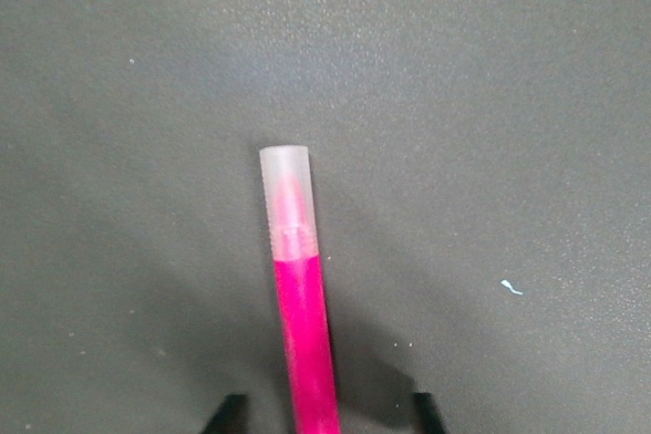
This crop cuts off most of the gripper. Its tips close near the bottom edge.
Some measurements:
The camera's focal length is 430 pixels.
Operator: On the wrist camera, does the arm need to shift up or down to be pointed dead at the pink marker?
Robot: up
